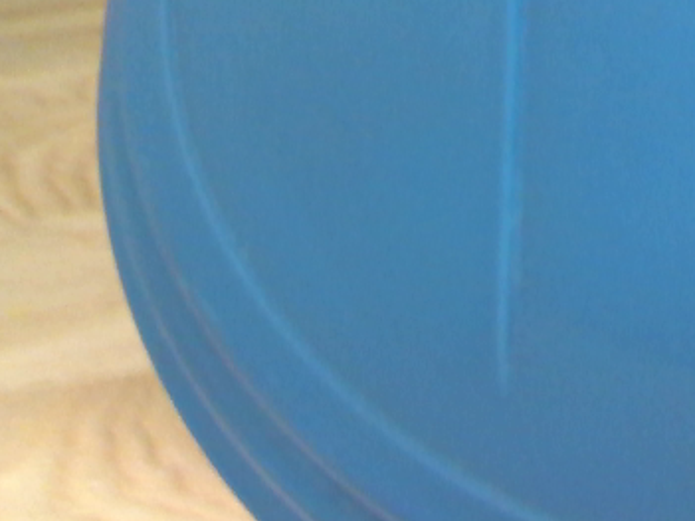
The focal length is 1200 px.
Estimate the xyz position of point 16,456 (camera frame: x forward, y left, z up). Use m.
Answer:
(0.330, 0.087, -0.051)

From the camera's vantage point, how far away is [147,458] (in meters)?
0.326

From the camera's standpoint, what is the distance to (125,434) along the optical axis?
12.96 inches

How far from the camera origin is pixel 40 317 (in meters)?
0.344

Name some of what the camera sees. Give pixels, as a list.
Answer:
- round blue lid (591,234)

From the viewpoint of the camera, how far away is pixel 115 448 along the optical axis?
328 mm

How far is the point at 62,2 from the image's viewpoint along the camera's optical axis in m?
0.382

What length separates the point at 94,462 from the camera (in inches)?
12.89

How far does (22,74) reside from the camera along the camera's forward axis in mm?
374

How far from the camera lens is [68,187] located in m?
0.358
